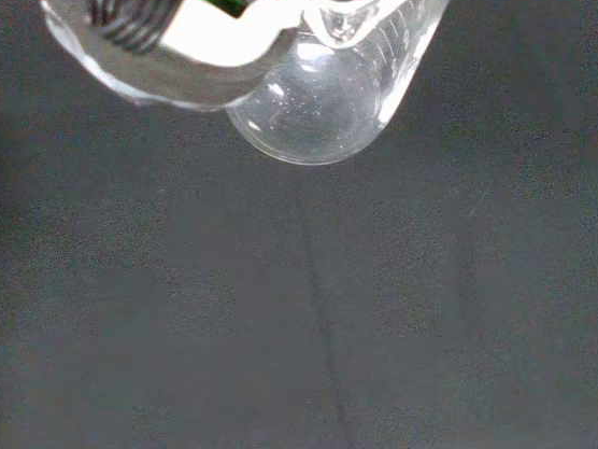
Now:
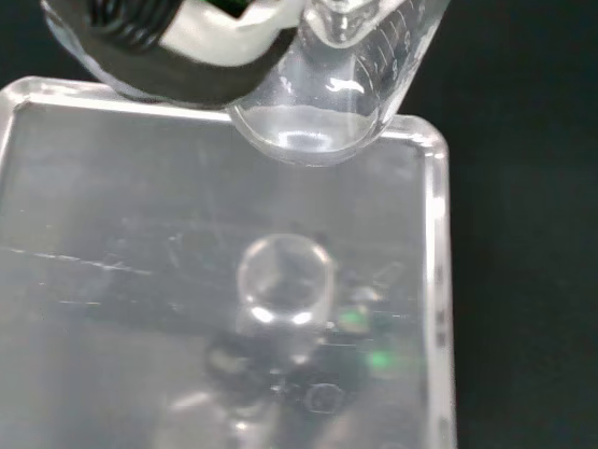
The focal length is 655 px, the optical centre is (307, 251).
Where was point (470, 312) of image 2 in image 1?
out of view
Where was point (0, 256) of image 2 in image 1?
out of view
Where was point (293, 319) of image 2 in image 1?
out of view
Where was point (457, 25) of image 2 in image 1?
out of view
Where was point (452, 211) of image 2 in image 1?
out of view
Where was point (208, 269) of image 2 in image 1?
out of view
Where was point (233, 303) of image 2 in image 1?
out of view
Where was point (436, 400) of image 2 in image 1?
out of view
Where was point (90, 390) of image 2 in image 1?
out of view
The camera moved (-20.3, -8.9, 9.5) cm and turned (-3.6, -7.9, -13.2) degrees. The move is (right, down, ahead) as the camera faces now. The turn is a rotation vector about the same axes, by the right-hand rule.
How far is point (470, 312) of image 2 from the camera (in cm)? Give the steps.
Same point in image 1: out of view, so can't triangulate
Depth ≈ 27.2 cm
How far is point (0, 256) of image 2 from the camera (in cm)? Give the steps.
Same point in image 1: out of view, so can't triangulate
Depth ≈ 25.0 cm
